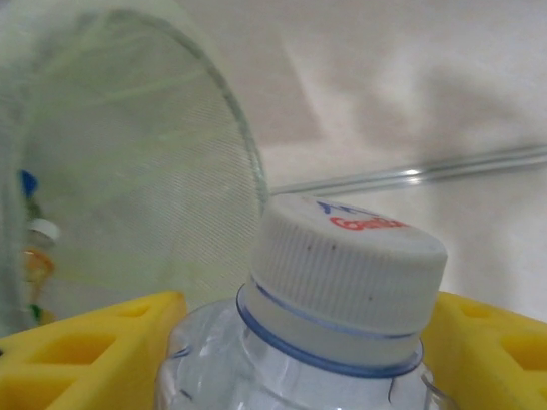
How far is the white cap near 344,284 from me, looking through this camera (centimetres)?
6.6 centimetres

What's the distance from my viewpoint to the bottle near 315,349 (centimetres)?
6.8 centimetres

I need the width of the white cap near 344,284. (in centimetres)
3.5 centimetres

